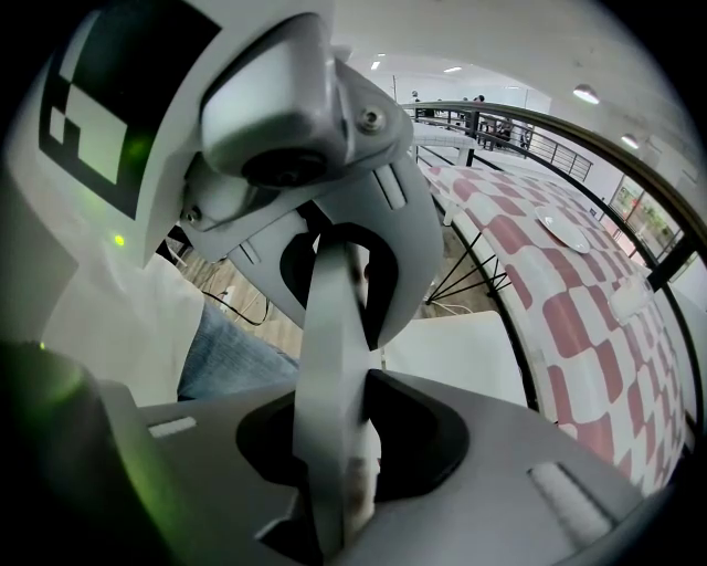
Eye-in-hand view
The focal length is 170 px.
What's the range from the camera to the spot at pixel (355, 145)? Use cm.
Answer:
4.3 cm
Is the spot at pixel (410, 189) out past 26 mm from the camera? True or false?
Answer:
true
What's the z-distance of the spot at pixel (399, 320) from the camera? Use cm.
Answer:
10.5 cm
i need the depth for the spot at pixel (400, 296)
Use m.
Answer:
0.096 m
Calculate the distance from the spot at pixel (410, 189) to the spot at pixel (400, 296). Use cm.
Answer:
5.8 cm
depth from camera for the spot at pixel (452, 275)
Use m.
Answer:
1.035 m
